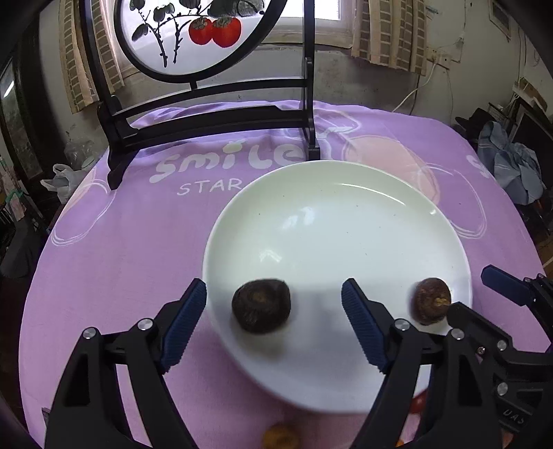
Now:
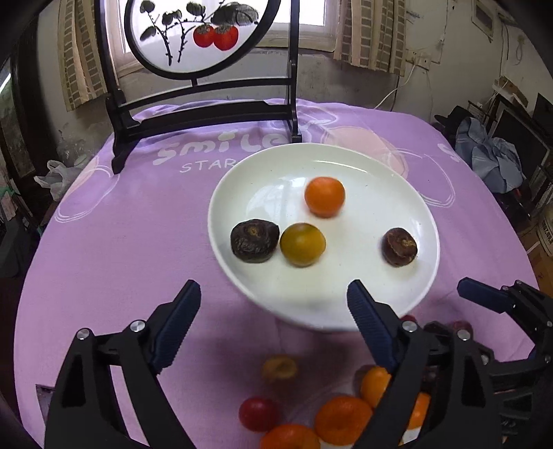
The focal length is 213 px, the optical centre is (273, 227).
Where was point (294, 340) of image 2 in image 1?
[301, 408]
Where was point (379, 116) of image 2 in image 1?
[404, 122]
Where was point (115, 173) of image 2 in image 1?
[112, 189]
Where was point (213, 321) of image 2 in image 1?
[212, 382]
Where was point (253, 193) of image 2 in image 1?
[260, 227]
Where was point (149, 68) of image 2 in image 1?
[144, 71]
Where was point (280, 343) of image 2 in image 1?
[284, 410]
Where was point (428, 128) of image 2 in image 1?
[455, 136]
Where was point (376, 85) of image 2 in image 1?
[396, 85]
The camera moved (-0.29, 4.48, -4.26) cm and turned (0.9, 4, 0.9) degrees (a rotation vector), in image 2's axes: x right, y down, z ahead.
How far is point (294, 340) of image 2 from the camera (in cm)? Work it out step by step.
Match in image 1: (301, 408)
Lens distortion: too large to triangulate
Depth by eye ≈ 15.9 cm
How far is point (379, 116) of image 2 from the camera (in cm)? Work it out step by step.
Match in image 1: (404, 122)
Lens distortion: too large to triangulate
Depth by eye ≈ 42.6 cm
